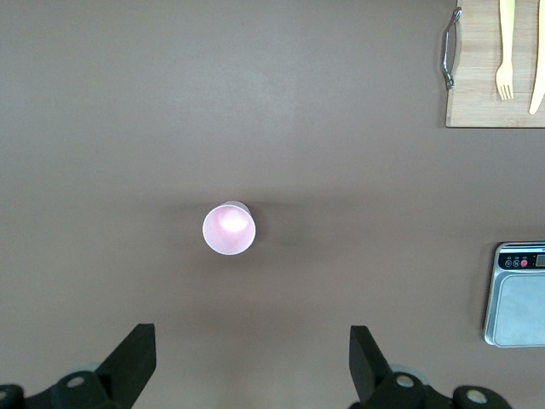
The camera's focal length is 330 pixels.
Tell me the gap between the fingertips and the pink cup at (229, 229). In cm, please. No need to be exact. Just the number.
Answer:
40
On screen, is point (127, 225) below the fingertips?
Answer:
no
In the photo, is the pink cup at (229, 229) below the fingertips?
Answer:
no
